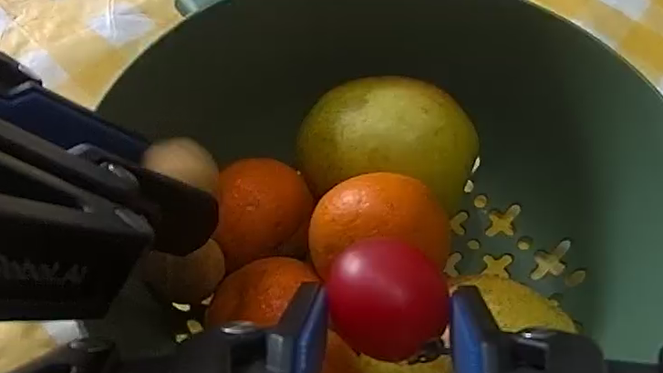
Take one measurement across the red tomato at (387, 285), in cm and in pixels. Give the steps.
Real size ≈ 2.6 cm
Endpoints: (387, 239), (387, 360)
Apparent size = 360 - 239 = 121 px
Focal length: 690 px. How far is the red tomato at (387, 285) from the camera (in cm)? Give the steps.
Distance from the camera = focal length · real size / apparent size = 690 · 2.6 / 121 = 14.8 cm
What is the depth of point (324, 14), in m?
0.253
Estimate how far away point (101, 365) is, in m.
0.084
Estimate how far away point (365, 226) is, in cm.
20.0
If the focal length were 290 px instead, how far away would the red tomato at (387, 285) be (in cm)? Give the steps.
Distance from the camera = focal length · real size / apparent size = 290 · 2.6 / 121 = 6.2 cm
